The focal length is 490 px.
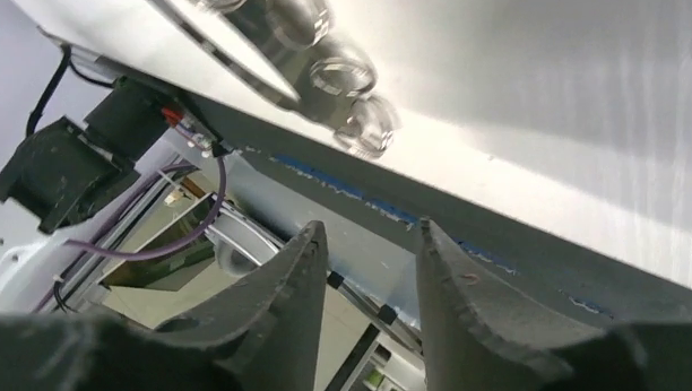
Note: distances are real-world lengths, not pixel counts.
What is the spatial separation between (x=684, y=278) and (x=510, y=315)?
0.111 m

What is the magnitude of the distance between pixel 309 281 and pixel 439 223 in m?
0.171

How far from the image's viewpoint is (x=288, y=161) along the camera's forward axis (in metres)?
0.377

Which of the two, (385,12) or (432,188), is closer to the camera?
(385,12)

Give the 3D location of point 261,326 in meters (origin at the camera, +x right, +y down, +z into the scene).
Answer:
(-0.012, 0.019, 0.072)

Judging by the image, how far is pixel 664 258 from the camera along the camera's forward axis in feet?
0.482

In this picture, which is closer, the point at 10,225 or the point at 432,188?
the point at 432,188

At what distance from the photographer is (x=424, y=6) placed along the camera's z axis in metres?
0.122

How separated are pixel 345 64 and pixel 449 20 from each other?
0.213 feet

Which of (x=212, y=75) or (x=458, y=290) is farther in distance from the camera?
(x=212, y=75)

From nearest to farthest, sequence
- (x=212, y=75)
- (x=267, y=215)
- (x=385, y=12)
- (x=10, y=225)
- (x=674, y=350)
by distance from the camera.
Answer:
(x=674, y=350) < (x=385, y=12) < (x=212, y=75) < (x=10, y=225) < (x=267, y=215)

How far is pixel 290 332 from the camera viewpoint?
88 millimetres

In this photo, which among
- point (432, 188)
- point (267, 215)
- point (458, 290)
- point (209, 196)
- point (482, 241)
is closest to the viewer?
point (458, 290)

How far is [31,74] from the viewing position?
2.302ft

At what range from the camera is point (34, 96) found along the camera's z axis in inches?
28.24

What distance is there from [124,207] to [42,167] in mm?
408

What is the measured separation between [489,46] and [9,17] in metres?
0.744

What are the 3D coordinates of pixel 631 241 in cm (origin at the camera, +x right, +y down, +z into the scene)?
(9.1, 1.5, 15.1)

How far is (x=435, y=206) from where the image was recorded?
247 millimetres

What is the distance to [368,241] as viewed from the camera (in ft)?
1.457

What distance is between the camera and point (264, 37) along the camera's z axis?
20.7cm

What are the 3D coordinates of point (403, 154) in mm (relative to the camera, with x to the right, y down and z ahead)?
(26, -18, 216)
